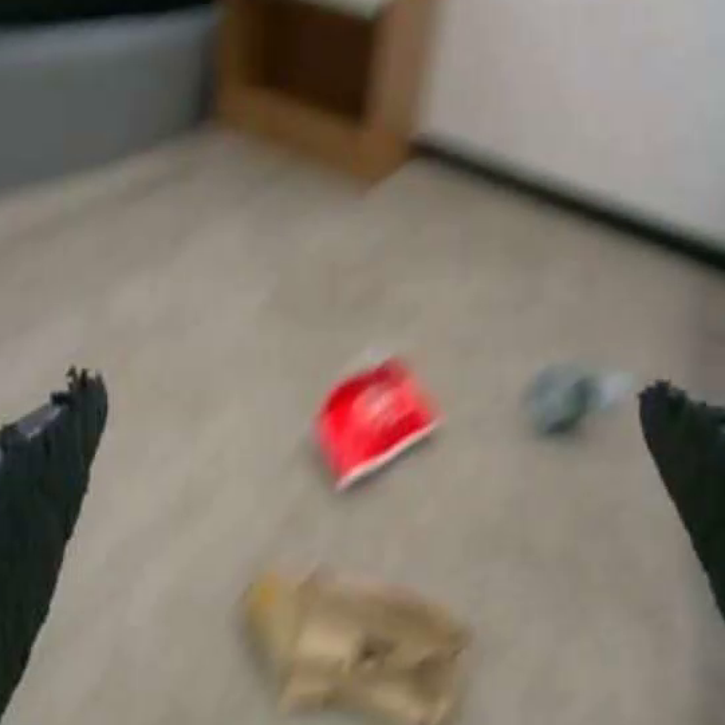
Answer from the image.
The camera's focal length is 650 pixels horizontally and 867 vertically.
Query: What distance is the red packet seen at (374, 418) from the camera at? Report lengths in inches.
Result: 30.1 in
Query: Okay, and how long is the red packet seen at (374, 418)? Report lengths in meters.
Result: 0.150 m
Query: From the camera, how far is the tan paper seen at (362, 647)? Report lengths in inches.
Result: 21.5 in
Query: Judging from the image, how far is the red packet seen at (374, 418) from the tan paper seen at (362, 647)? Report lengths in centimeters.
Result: 26.0 cm
